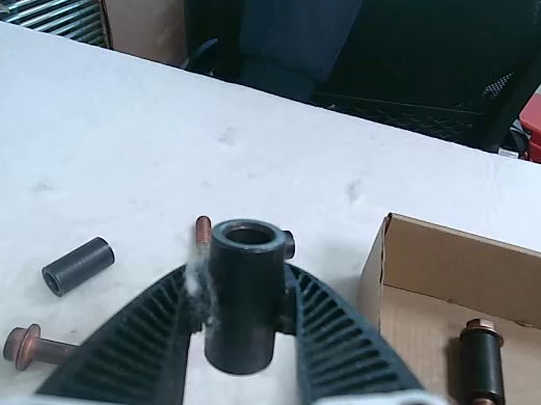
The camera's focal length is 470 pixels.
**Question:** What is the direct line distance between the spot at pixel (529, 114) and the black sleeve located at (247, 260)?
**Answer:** 1505 mm

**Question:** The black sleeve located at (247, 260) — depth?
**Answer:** 113 mm

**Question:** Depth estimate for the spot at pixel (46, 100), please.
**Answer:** 407 mm

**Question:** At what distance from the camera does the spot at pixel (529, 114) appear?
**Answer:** 1385 mm

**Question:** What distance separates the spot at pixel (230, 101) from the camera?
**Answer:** 460 mm

